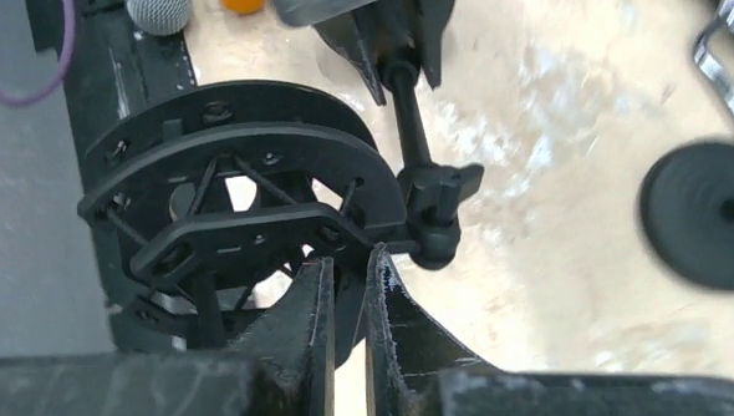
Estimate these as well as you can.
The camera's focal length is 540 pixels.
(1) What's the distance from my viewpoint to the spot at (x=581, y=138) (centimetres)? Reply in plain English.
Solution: The camera's distance to the spot at (x=581, y=138) comes out to 40.9cm.
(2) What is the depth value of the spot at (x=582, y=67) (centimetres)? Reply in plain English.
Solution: From the look of it, the spot at (x=582, y=67) is 41.9cm from the camera.
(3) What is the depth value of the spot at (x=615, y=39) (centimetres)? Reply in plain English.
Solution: The distance from the camera to the spot at (x=615, y=39) is 42.1cm.
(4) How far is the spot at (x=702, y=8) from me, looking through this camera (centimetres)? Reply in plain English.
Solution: From where the picture was taken, the spot at (x=702, y=8) is about 41.9cm away.
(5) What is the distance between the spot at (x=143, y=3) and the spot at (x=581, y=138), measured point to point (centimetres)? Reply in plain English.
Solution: The direct distance between the spot at (x=143, y=3) and the spot at (x=581, y=138) works out to 35.2cm.
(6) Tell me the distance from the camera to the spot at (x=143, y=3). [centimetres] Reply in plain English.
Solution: The camera's distance to the spot at (x=143, y=3) comes out to 41.0cm.
